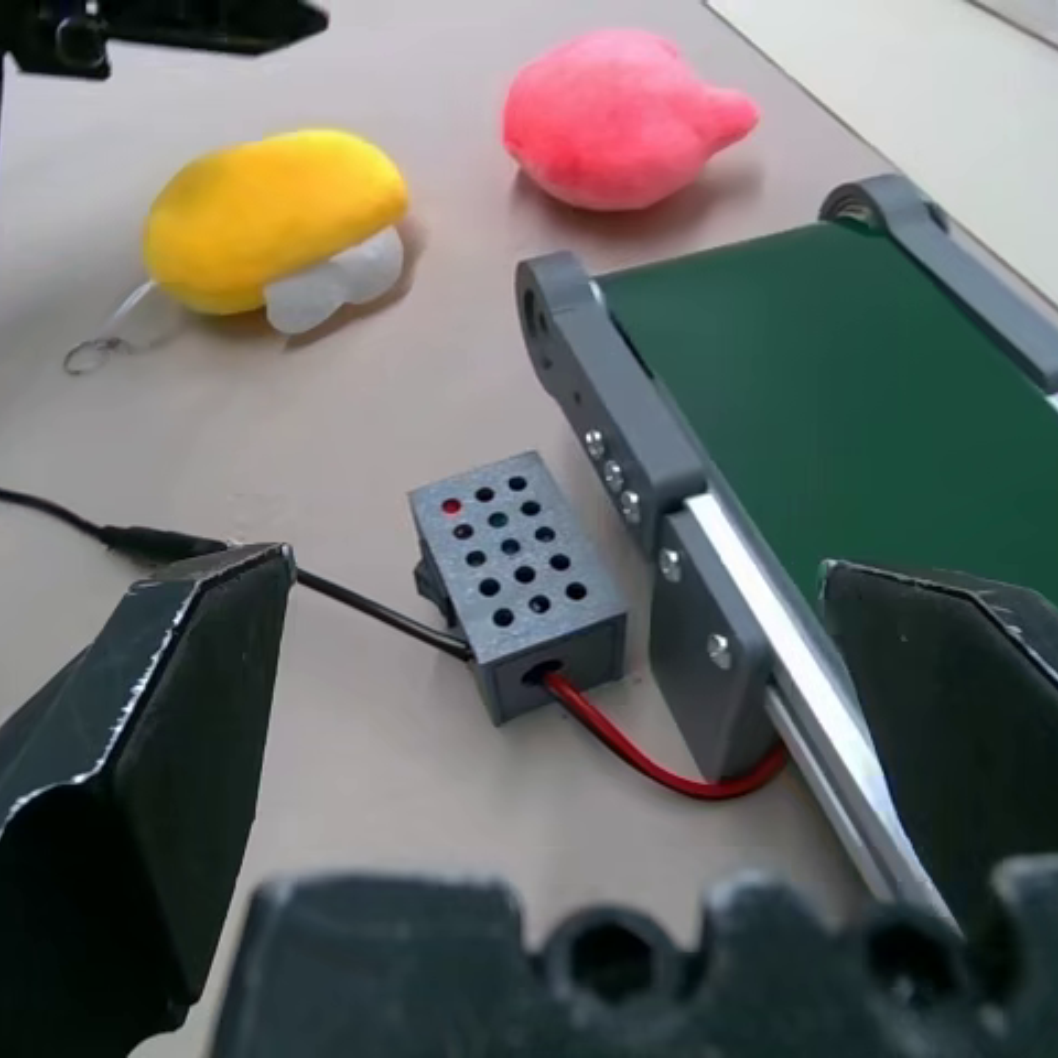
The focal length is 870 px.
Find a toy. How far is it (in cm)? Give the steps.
Pixel: (281, 221)
Opposite edges: (146, 231), (395, 231)
Apparent size = 395 - 146 = 249 px
Real size ≈ 9.2 cm
Depth = focal length × real size / apparent size = 870 × 9.2 / 249 = 32.1 cm
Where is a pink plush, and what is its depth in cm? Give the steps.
Pixel: (613, 122)
Opposite edges: (539, 183), (681, 62)
Apparent size = √((681 - 539)² + (183 - 62)²) = 187 px
Real size ≈ 7.5 cm
Depth = focal length × real size / apparent size = 870 × 7.5 / 187 = 34.9 cm
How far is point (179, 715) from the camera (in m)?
0.07
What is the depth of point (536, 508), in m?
0.24
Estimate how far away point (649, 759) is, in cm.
21.7
